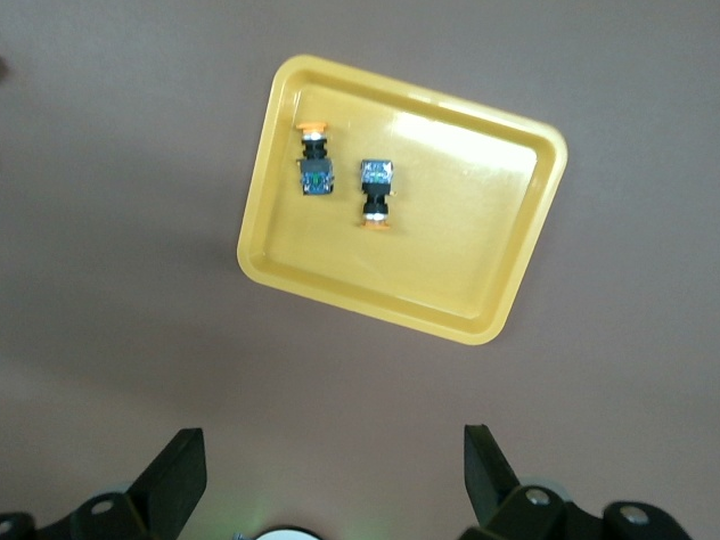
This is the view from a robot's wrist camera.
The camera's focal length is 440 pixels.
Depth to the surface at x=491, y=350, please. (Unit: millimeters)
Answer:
Somewhere near 556 millimeters.
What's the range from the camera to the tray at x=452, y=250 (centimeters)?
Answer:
Looks like 53.4 centimeters.
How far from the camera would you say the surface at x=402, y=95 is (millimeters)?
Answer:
It's about 477 millimeters away.
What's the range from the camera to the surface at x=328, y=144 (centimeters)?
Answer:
52.0 centimeters or so.
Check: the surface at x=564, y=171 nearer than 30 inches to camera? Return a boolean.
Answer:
true
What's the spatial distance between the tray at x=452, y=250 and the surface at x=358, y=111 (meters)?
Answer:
Around 0.197 meters, point to point.
